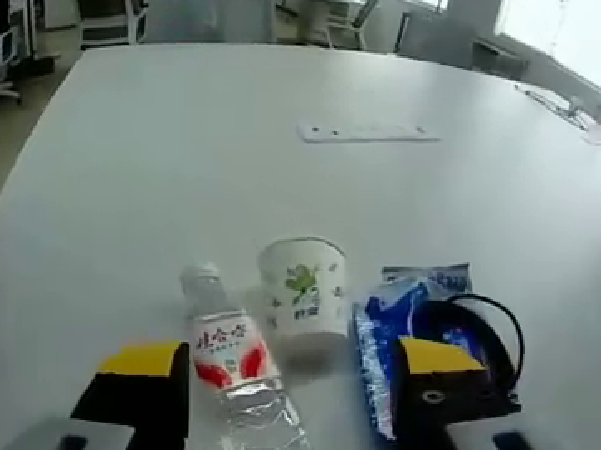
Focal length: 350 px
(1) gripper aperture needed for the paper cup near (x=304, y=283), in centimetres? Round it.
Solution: Around 6 cm, I'd say.
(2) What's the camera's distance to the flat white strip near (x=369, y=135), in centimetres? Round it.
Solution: About 59 cm from the camera.
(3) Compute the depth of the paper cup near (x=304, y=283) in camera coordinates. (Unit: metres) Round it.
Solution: About 0.25 m from the camera.
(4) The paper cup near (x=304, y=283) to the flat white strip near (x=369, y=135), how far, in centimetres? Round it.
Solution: Looks like 40 cm.
